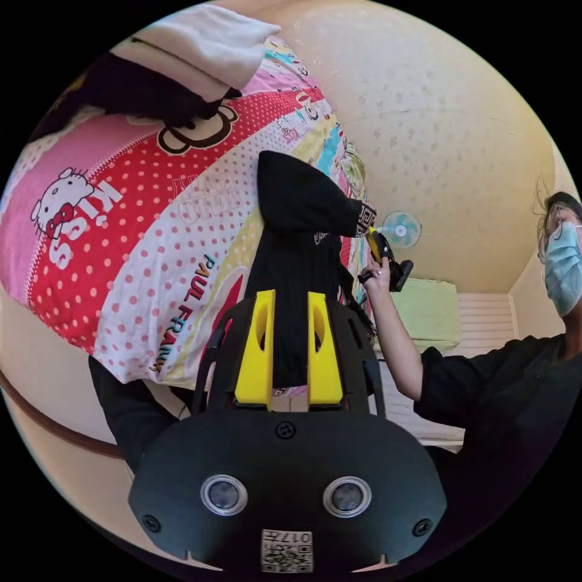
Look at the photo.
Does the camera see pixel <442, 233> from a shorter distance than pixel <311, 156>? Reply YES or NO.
NO.
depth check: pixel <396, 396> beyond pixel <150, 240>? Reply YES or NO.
YES.
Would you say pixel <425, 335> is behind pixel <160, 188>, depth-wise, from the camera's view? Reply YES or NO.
YES.
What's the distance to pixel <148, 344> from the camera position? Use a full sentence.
Pixel <148, 344> sits 0.181 meters from the camera.
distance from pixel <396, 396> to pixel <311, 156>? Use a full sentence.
Taking depth into account, pixel <396, 396> and pixel <311, 156> are 3.092 meters apart.
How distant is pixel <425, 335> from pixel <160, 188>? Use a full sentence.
The estimated distance from pixel <425, 335> to pixel <160, 188> is 2.854 meters.
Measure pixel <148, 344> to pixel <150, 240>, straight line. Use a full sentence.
distance from pixel <148, 344> to pixel <150, 240> is roughly 0.144 meters
